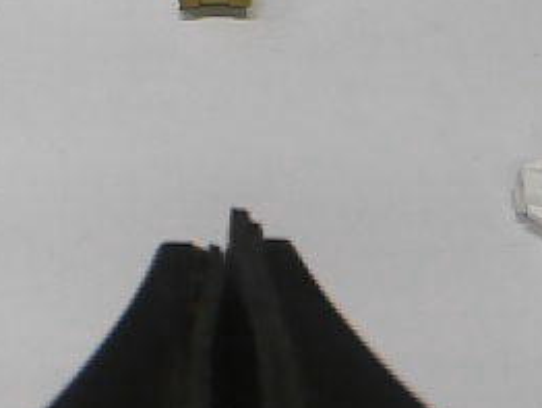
<question>Where along the depth axis is the surface at (x=226, y=274), counting from the camera?
A: 202 mm
B: 122 mm
C: 73 mm
D: 44 mm</question>
<answer>B</answer>
<question>Judging from the image, how far is the surface at (x=472, y=114) from the surface at (x=226, y=274)?
A: 209 mm
B: 341 mm</question>
<answer>B</answer>
<question>depth from camera for the surface at (x=247, y=210)
A: 84 mm
B: 240 mm
C: 142 mm
D: 406 mm</question>
<answer>D</answer>
<question>Find which of the surface at (x=197, y=382) and the surface at (x=181, y=17) lies farther from the camera.
A: the surface at (x=181, y=17)
B: the surface at (x=197, y=382)</question>
<answer>A</answer>
<question>How far from the camera would you say the surface at (x=396, y=189) is?
A: 195 mm
B: 417 mm</question>
<answer>B</answer>
<question>What's the z-distance of the surface at (x=230, y=121) from the camera?
A: 433 mm
B: 759 mm</question>
<answer>A</answer>
<question>Range to the surface at (x=472, y=114)?
A: 676 mm
B: 446 mm</question>
<answer>B</answer>
